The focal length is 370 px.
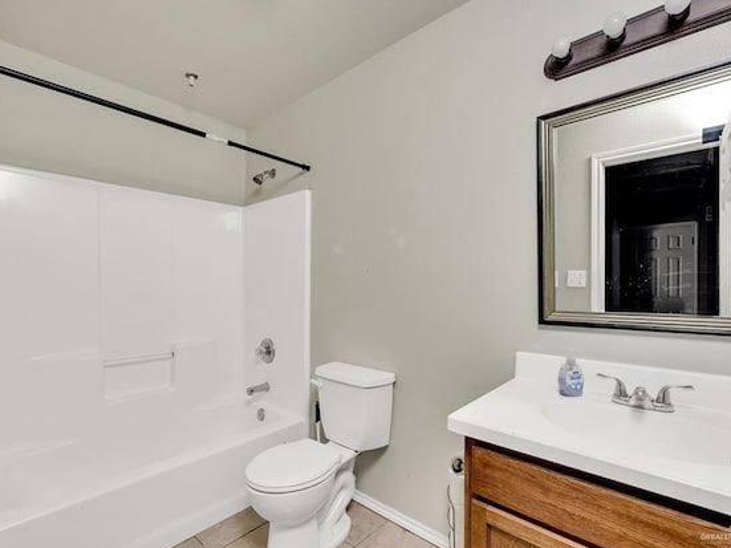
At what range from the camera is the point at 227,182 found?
281cm

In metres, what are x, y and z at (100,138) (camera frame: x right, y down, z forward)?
(-1.61, -0.82, 2.17)

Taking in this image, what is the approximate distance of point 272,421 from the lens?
7.66ft

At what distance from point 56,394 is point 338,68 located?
7.69ft

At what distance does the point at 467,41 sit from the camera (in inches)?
64.7

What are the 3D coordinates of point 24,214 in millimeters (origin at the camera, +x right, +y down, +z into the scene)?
(-1745, -305, 1813)

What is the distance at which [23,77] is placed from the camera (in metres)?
1.29

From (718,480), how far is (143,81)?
2971mm

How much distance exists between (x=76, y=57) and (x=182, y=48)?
2.07ft

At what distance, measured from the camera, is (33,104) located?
6.35ft

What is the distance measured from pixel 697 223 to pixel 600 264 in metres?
0.28

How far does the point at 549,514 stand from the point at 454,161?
1.33 metres

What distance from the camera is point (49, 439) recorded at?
6.11ft

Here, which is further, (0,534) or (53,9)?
(53,9)

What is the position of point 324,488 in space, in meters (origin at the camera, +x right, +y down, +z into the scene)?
(-0.18, 0.90, 1.55)

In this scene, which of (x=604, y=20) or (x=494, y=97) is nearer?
(x=604, y=20)

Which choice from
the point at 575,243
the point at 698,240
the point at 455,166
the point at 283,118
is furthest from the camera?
the point at 283,118

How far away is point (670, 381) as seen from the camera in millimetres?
1162

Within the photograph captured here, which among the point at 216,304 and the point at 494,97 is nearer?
the point at 494,97

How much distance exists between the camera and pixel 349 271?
2097mm

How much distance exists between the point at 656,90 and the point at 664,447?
1083 mm

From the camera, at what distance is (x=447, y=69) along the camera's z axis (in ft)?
5.59

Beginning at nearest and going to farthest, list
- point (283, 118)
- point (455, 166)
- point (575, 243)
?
point (575, 243) → point (455, 166) → point (283, 118)
